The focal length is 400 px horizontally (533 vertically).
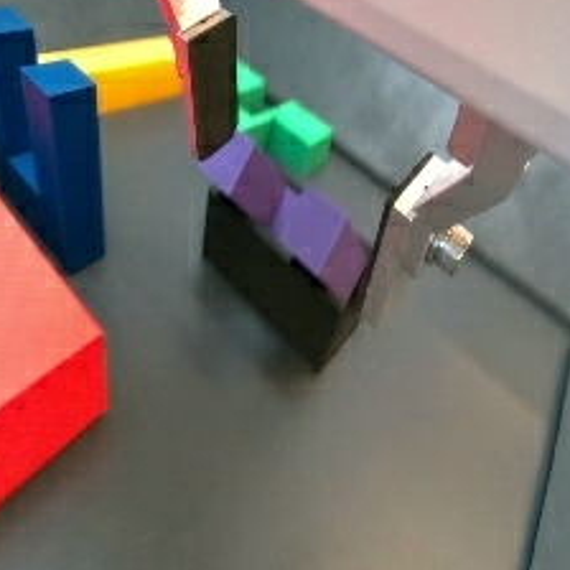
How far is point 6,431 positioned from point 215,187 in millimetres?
178

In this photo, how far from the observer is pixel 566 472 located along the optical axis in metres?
0.270

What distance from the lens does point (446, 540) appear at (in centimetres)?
23.4

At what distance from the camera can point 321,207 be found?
231mm

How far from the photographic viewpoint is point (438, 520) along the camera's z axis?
240 mm

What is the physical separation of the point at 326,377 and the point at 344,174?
0.760 ft

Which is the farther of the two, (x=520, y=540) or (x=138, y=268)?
(x=138, y=268)

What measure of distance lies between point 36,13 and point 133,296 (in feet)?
1.016

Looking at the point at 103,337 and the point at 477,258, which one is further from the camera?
the point at 477,258

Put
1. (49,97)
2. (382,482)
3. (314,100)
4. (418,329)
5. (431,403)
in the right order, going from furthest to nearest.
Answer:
(314,100) > (418,329) > (431,403) > (382,482) > (49,97)

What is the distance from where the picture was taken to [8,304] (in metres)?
0.184

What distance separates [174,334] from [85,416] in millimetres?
75

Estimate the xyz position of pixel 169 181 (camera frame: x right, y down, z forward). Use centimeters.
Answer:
(-10.9, -7.3, 36.9)

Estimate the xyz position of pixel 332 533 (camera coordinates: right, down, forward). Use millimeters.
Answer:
(26, 103, 219)

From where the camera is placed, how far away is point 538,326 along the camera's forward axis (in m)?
0.382

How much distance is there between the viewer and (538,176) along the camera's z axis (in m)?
0.419

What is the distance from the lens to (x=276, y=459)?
0.236m

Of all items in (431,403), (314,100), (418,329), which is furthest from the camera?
(314,100)

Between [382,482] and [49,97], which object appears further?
[382,482]

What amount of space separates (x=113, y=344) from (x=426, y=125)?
37.6 centimetres

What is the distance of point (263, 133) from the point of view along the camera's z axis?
1.406 ft

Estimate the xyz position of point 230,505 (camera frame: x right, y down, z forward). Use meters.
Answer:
(-0.030, 0.090, 0.213)

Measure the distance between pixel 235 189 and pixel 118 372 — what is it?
113mm
